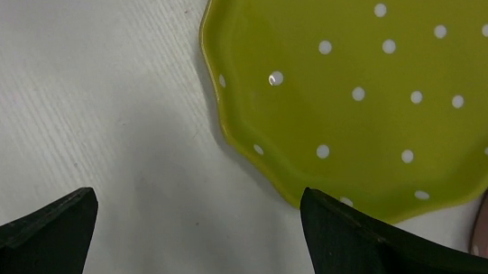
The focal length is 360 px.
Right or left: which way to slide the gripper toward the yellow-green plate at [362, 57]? right
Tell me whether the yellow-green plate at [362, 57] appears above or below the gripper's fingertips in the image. above
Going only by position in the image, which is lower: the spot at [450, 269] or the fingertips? the spot at [450, 269]
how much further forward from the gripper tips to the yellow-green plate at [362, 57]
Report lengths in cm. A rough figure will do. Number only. 8
